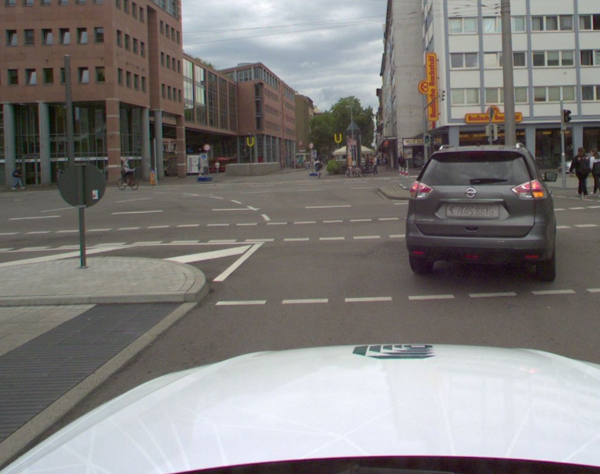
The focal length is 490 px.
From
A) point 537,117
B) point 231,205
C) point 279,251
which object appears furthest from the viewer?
point 537,117

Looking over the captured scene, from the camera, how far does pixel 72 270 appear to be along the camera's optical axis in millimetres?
7275

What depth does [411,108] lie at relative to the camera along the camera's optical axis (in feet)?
164

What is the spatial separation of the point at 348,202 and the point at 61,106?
35.0m

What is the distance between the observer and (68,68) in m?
41.6

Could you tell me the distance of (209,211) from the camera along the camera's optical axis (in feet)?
52.5

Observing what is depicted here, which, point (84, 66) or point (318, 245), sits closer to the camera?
point (318, 245)

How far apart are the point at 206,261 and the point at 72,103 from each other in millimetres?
39664

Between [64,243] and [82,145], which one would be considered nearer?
[64,243]

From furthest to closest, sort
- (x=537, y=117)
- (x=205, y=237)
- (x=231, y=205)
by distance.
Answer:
(x=537, y=117) > (x=231, y=205) > (x=205, y=237)

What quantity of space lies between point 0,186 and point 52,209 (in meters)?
28.7

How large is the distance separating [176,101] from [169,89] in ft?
6.14

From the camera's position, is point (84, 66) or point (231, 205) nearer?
point (231, 205)

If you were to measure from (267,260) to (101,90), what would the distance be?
128ft

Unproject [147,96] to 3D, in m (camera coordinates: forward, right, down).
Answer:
(49.41, -14.42, -13.64)

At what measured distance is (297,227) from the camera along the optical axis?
11.4 m

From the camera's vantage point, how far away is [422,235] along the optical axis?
563 cm

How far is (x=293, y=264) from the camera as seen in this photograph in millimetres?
7457

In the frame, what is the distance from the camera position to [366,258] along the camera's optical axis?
7496 millimetres

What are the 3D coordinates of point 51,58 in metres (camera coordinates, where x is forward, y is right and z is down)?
(41.72, -19.58, -14.41)

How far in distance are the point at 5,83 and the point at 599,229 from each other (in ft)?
151

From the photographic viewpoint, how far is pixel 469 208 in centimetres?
531

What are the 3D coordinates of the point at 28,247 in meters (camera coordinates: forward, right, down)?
(10.66, -5.08, 0.09)
